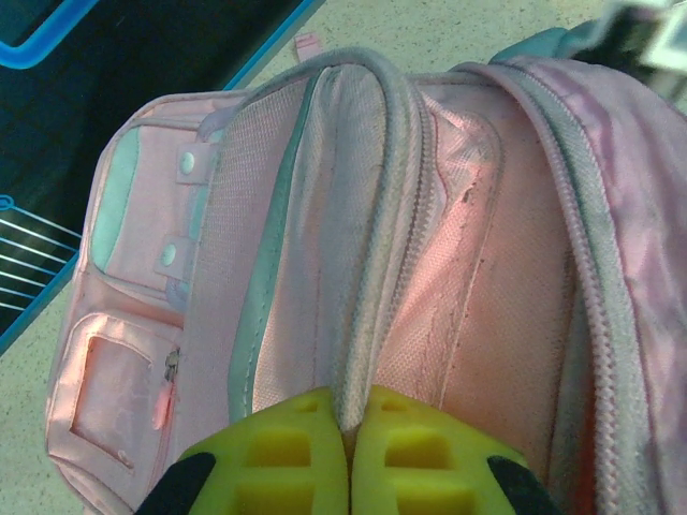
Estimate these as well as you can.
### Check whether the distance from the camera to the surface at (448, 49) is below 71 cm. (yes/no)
Yes

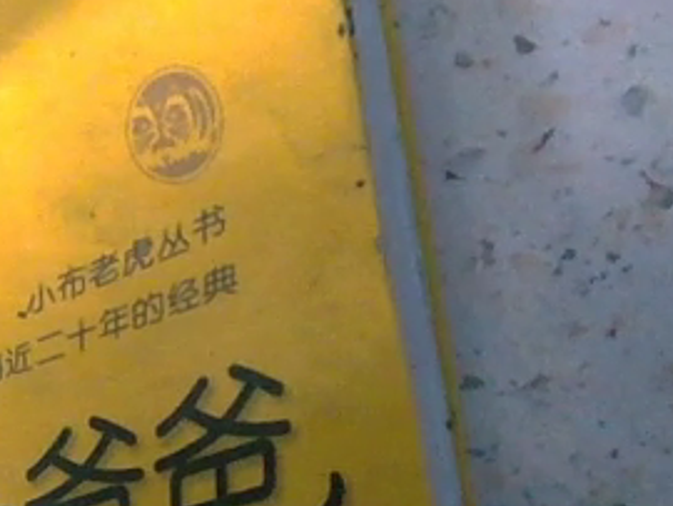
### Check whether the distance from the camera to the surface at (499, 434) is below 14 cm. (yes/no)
Yes

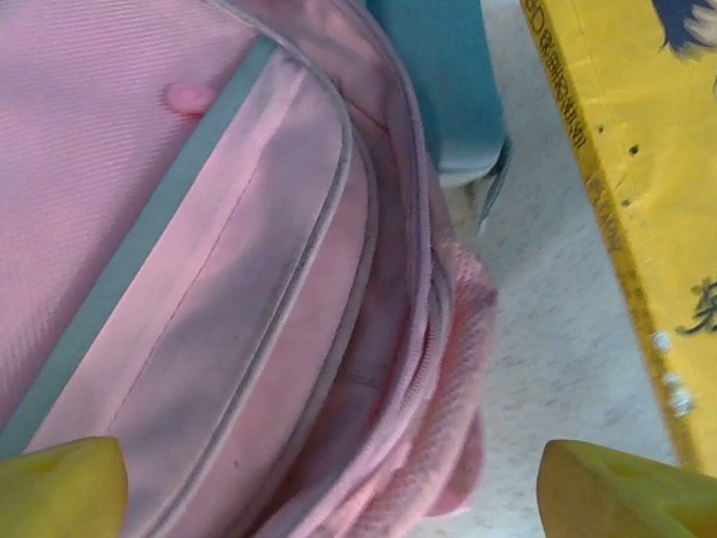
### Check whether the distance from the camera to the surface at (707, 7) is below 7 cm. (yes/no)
No

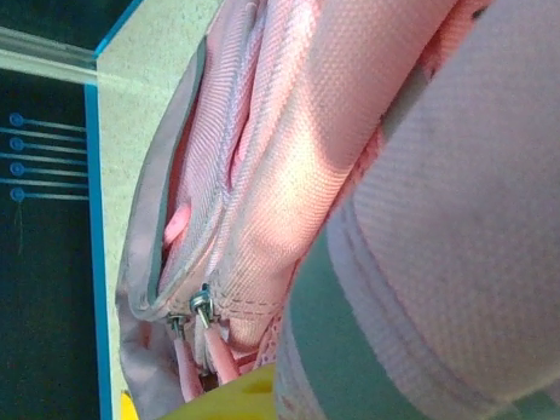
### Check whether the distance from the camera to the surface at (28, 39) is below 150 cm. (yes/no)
Yes

